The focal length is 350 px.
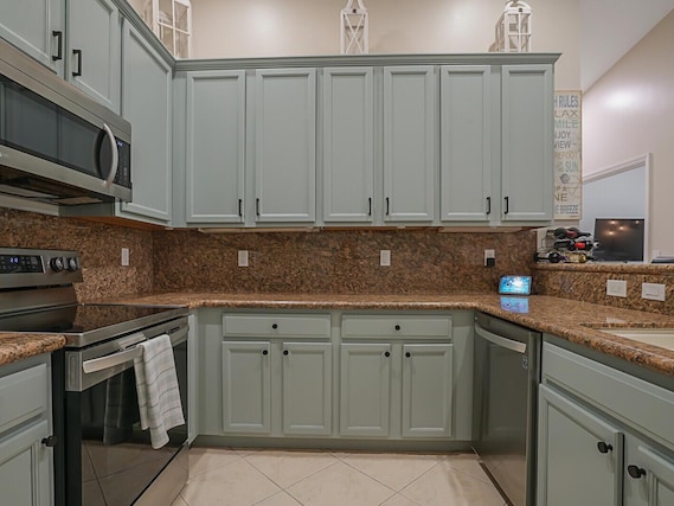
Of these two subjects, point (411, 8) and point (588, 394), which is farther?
point (411, 8)

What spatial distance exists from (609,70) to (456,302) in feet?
16.4

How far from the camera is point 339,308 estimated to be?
6.77 ft

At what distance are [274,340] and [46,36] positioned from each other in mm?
1717

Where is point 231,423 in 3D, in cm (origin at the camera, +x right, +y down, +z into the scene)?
(-63, 101, 207)

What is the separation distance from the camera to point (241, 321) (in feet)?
6.79

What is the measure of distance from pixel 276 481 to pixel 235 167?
6.14 feet

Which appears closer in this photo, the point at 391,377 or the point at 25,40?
the point at 25,40

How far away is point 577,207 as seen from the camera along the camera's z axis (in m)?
2.59

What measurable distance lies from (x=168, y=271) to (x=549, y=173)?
275 cm

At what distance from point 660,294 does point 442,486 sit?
1374 millimetres

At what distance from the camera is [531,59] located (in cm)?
228

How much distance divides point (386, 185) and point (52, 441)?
199 centimetres

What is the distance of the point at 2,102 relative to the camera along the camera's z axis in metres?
1.08

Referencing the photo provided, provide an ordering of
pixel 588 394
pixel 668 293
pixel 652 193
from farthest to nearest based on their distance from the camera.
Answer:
1. pixel 652 193
2. pixel 668 293
3. pixel 588 394

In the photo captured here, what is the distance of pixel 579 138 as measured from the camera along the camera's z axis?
2.57 metres

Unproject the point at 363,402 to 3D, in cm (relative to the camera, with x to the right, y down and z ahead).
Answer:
(15, 87, 206)

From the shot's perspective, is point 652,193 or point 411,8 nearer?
point 411,8

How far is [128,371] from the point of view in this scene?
128cm

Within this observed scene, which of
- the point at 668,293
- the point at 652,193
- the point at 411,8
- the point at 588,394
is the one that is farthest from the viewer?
the point at 652,193

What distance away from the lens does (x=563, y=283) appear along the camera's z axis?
2.28 m

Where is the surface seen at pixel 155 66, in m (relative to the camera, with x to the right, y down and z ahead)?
(-1.11, -1.14, 2.13)

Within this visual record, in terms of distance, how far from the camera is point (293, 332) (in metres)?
2.06
